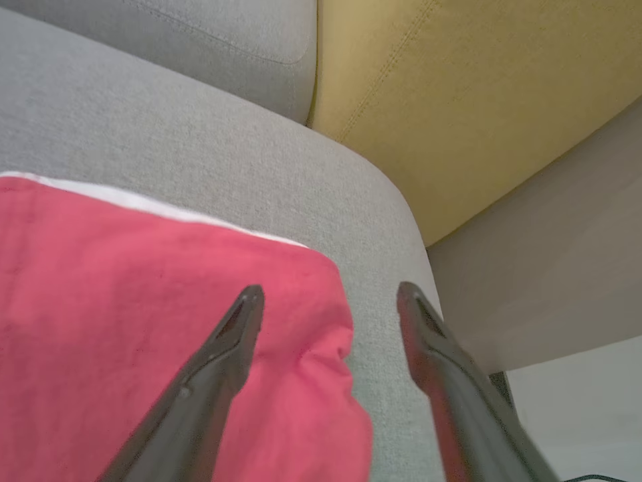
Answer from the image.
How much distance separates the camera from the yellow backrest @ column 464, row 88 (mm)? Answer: 355 millimeters.
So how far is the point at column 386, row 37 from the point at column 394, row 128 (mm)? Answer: 91 millimeters.
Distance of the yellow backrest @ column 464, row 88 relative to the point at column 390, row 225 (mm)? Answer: 181 millimeters.
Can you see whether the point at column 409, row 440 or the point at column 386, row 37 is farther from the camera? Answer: The point at column 386, row 37.
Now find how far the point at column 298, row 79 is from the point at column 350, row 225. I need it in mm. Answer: 262 millimeters.
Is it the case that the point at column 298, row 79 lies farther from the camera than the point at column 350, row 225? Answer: Yes.
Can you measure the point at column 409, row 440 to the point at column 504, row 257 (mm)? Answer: 401 millimeters.
